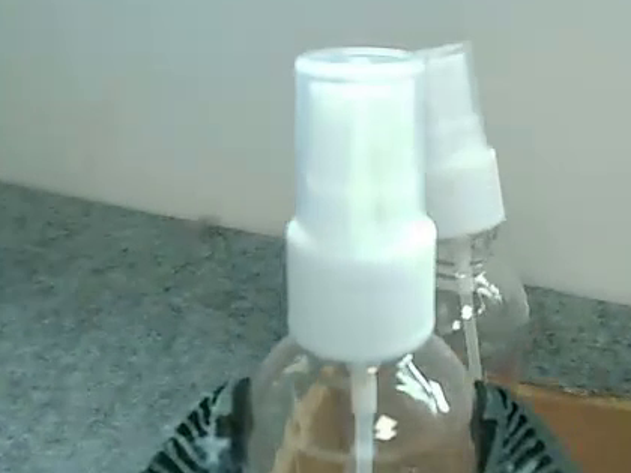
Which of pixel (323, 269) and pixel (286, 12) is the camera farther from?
pixel (286, 12)
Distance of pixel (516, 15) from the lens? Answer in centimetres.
28.7 cm
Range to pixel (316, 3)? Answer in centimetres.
32.0 cm
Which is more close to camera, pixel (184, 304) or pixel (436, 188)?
pixel (436, 188)
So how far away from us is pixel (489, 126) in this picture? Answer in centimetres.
31.2 cm
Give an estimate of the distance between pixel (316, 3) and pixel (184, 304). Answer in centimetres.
15.2 cm
